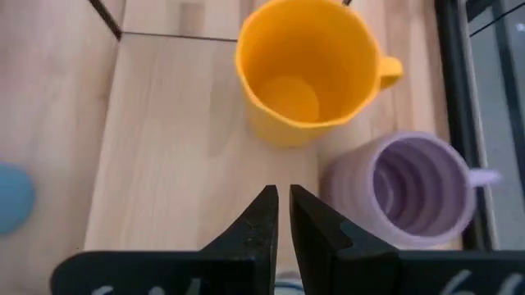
**Question:** Sweeping your eyes across from the right edge, would the lavender mug at [418, 188] be seen after or before the midpoint?
**Answer:** Before

**Question:** If I poke the right side of the lavender mug at [418, 188], as seen in the image, does it move closer to the orange mug at [308, 70]?
**Answer:** Yes

**Question:** Scanning the photo bottom row first and moving up, which gets encountered earlier, the lavender mug at [418, 188] or the orange mug at [308, 70]?
**Answer:** The lavender mug

